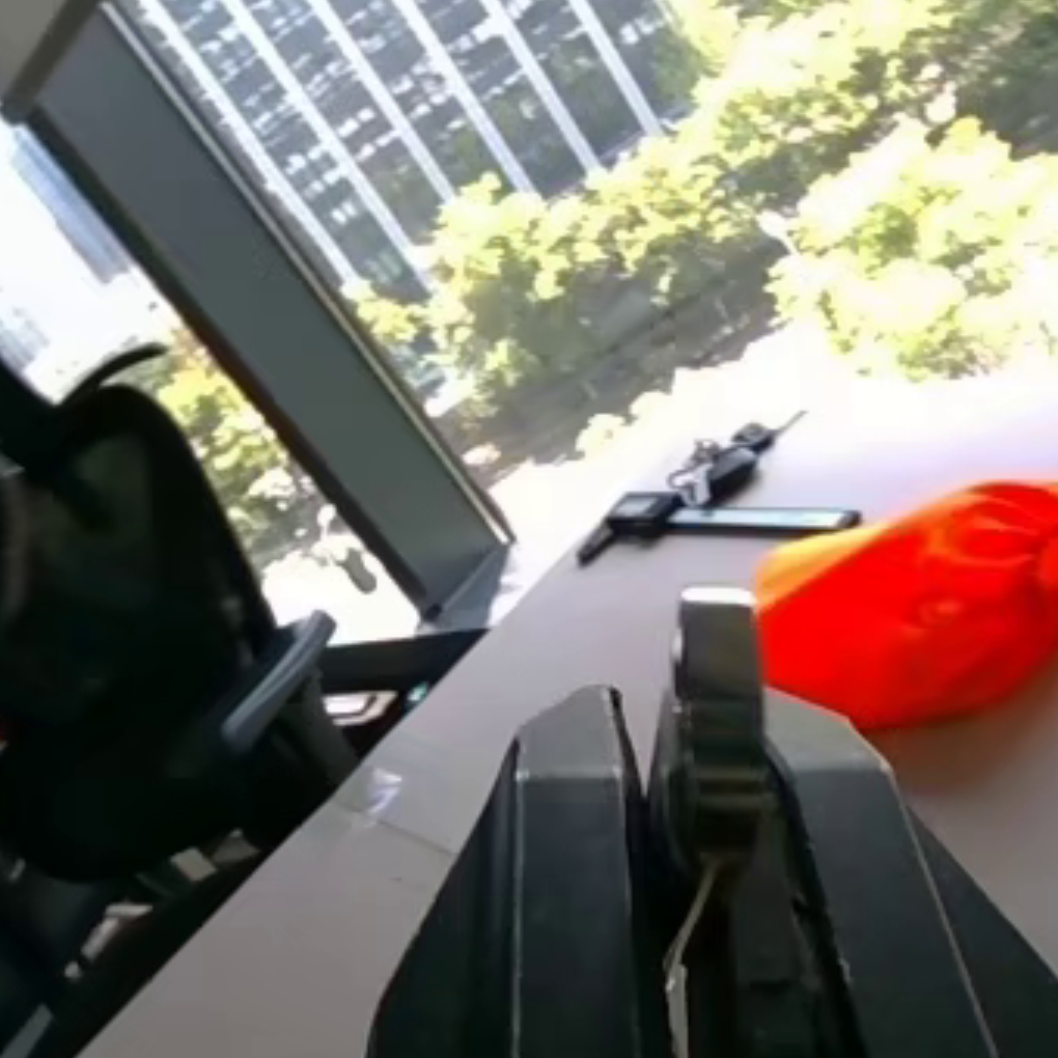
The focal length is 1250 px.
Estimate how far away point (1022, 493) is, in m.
0.486
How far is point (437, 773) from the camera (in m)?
0.762
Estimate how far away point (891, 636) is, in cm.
48.8
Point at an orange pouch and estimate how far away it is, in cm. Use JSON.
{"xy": [944, 595], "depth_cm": 47.5}
